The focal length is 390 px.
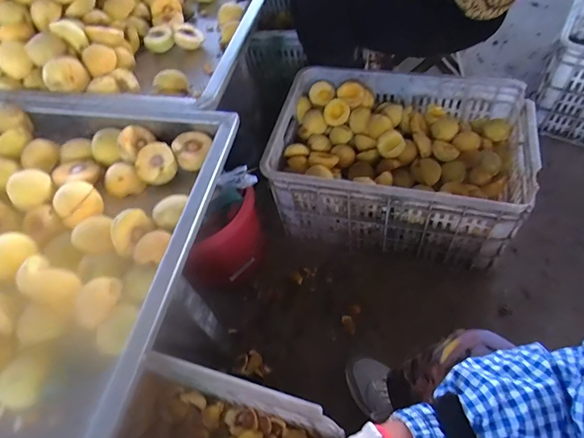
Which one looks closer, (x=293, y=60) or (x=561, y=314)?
(x=561, y=314)

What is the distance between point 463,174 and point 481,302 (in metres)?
0.317

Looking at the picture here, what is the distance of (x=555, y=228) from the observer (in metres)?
0.907

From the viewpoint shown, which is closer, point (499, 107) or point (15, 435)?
point (15, 435)

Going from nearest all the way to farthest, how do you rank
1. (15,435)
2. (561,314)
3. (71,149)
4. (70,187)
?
(15,435)
(70,187)
(71,149)
(561,314)

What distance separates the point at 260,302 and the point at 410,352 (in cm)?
42.0

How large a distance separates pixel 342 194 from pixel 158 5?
568 millimetres

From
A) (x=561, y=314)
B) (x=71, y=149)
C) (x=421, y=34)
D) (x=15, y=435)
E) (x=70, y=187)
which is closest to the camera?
(x=15, y=435)

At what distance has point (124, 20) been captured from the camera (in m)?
0.807

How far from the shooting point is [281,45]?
1076 mm

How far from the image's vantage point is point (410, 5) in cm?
96.3

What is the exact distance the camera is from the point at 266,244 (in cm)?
95.7

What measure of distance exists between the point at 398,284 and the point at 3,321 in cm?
77.8

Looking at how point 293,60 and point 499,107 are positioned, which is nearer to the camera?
point 499,107

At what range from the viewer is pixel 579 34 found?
1407 mm

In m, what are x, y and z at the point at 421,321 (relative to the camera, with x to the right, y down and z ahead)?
(0.337, 0.264, 0.976)

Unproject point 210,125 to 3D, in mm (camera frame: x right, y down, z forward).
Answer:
(-125, -145, 610)

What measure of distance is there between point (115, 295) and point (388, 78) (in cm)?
75.5

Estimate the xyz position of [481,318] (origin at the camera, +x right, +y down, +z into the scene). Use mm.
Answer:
(469, 245, 917)

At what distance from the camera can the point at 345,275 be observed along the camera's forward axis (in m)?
0.999

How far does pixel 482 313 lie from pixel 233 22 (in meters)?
0.873

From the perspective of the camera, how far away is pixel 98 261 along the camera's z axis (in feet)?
1.672

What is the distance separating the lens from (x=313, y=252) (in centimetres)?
98.0
